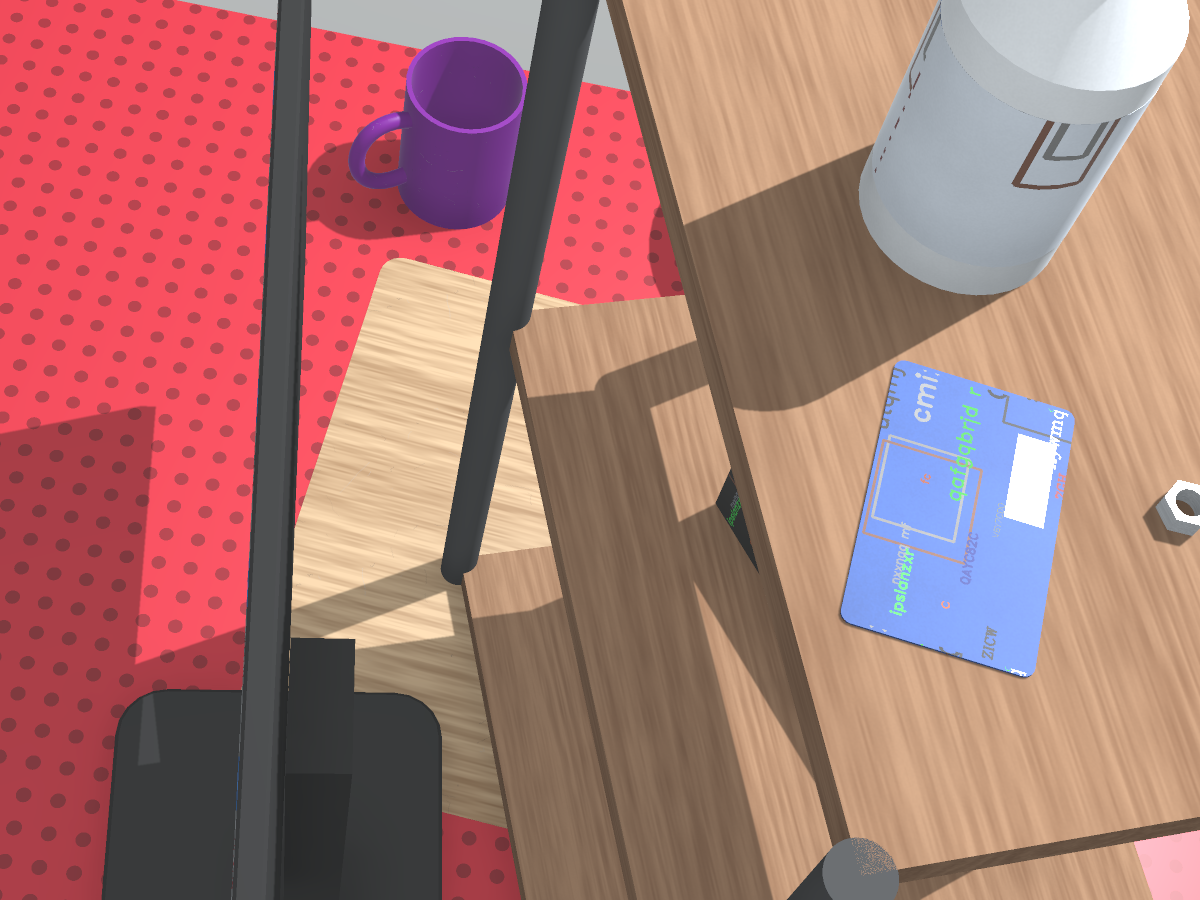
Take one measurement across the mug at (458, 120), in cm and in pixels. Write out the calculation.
Physical size ≈ 11.6 cm
Edge pixels: (409, 208), (500, 47)
Apparent size = √((500 − 409)² + (208 − 47)²) = 185 px
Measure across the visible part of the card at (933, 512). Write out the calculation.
Physical size ≈ 5.4 cm
Edge pixels: (865, 497), (1055, 539)
Apparent size = √((1055 − 865)² + (539 − 497)²) = 195 px
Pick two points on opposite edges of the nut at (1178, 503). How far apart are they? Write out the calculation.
Physical size ≈ 1.5 cm
Edge pixels: (1178, 480), (1178, 532)
Apparent size = 532 − 480 = 52 px
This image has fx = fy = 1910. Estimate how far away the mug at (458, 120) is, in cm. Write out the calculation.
Distance = focal length × physical size ÷ apparent size = 1910 × 11.6 ÷ 185 = 119.8 cm
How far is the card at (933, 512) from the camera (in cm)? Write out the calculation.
Distance = focal length × physical size ÷ apparent size = 1910 × 5.4 ÷ 195 = 52.9 cm
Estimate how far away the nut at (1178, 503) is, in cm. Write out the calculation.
Distance = focal length × physical size ÷ apparent size = 1910 × 1.5 ÷ 52 = 55.1 cm
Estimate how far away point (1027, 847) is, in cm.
48.5
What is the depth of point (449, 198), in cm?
115.7
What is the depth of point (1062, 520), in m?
0.532
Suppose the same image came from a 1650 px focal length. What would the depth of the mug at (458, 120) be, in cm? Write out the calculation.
Distance = focal length × physical size ÷ apparent size = 1650 × 11.6 ÷ 185 = 103.5 cm
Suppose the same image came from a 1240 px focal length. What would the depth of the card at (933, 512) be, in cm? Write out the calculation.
Distance = focal length × physical size ÷ apparent size = 1240 × 5.4 ÷ 195 = 34.3 cm
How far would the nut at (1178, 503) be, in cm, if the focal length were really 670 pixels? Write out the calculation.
Distance = focal length × physical size ÷ apparent size = 670 × 1.5 ÷ 52 = 19.3 cm
